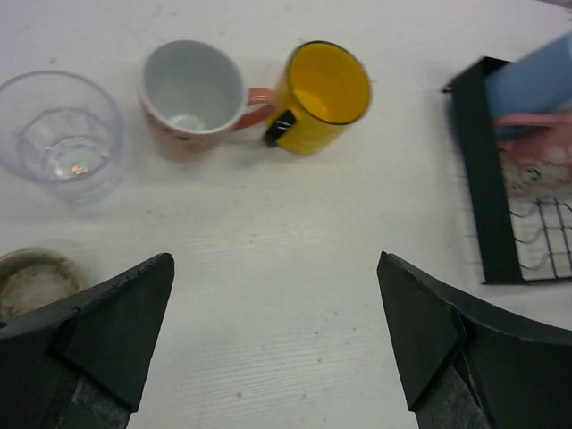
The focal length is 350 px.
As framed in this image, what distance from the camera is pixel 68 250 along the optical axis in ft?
0.983

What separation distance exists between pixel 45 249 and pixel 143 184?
0.099 metres

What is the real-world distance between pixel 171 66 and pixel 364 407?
37.0 centimetres

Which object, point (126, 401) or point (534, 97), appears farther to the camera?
point (534, 97)

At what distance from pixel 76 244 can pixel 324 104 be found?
0.946 feet

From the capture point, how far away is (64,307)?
90 mm

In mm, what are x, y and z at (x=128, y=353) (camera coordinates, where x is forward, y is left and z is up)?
(110, 52, -44)

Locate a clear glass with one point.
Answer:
(61, 134)

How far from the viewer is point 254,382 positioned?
0.329m

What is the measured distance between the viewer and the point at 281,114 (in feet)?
1.025

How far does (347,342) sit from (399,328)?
0.891ft

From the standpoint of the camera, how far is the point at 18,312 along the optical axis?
0.277m

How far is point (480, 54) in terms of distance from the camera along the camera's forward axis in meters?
0.545

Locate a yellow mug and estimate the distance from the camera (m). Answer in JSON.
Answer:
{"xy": [323, 94], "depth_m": 0.388}

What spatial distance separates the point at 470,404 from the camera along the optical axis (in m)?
0.070

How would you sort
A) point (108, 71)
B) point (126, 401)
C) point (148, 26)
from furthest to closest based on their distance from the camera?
point (148, 26) → point (108, 71) → point (126, 401)

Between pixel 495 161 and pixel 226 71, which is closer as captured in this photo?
pixel 226 71

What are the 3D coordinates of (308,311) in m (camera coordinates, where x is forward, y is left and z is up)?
(0.362, -0.018, -0.098)

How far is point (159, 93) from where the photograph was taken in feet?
0.901

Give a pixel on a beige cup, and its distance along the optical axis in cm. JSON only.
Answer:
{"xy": [36, 281], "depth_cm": 28.5}

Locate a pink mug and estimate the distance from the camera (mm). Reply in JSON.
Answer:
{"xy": [192, 98], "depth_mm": 307}
